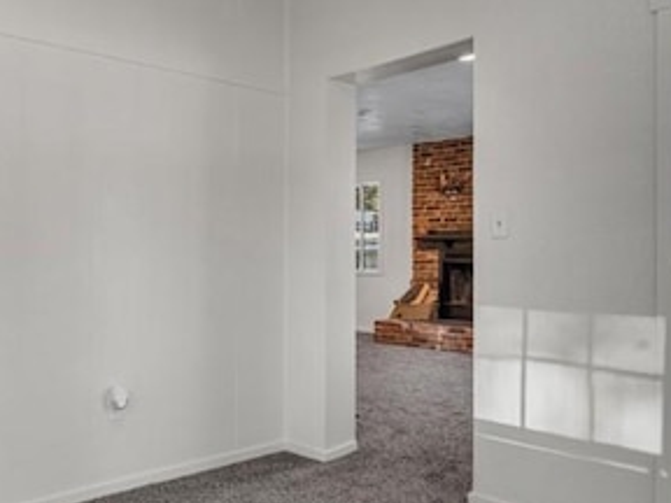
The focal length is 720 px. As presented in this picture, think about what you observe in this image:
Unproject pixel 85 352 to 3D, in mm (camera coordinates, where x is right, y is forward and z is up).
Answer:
(-1107, 3082, -448)

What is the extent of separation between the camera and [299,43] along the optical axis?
395 cm

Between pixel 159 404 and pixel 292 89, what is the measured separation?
1.84 metres

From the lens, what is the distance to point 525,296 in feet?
9.78

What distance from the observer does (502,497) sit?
3.02m

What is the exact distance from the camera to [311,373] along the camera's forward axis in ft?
12.6

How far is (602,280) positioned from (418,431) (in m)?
1.92

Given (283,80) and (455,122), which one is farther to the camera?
(455,122)

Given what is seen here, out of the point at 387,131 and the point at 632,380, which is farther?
the point at 387,131

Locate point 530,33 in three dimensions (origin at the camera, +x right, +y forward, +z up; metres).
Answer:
(0.78, 2.97, 0.88)

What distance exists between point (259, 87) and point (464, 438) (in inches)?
90.6

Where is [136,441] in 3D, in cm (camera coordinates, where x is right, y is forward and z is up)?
(-93, 327, -89)

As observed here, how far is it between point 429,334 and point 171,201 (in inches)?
204

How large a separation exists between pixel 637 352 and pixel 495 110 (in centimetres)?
113

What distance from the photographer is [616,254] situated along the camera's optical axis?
2724 millimetres

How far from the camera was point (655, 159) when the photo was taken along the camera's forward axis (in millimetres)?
2619

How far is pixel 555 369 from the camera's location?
289cm

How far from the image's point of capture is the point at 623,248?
2708 millimetres

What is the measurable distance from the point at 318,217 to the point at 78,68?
143cm

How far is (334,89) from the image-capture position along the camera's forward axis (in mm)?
3857

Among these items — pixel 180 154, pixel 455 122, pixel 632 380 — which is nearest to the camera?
pixel 632 380

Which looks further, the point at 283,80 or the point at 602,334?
the point at 283,80

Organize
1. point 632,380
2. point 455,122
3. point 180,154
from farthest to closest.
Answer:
point 455,122 > point 180,154 > point 632,380
